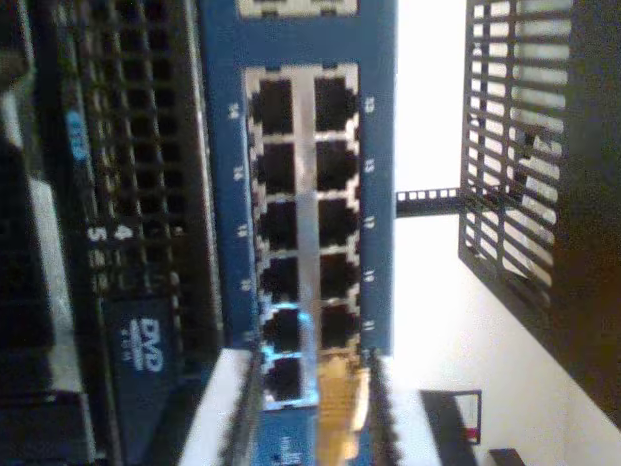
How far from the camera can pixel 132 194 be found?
5.14 inches

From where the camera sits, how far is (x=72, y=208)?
129 mm

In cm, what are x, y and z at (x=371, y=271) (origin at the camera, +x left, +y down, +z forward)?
(-1.5, 1.0, 15.4)

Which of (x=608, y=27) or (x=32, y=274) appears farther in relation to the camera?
(x=608, y=27)

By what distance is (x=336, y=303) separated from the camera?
0.155 m

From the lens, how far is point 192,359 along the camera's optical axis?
0.473 ft

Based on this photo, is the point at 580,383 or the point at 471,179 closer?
the point at 580,383

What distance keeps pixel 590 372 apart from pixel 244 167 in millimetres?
289

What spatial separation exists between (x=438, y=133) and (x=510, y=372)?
1.602 m

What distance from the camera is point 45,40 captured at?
11.9cm

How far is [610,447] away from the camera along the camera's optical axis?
256.4 centimetres

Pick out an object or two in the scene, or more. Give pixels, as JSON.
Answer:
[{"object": "thin yellow-orange network cable", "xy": [337, 409]}]

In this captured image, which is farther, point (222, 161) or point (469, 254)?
point (469, 254)

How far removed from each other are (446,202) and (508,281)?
1.347ft

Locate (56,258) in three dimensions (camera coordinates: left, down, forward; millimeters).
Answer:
(54, 5, 131)

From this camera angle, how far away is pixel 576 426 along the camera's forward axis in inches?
111.96

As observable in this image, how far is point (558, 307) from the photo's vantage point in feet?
1.254

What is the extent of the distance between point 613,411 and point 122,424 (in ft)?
0.920
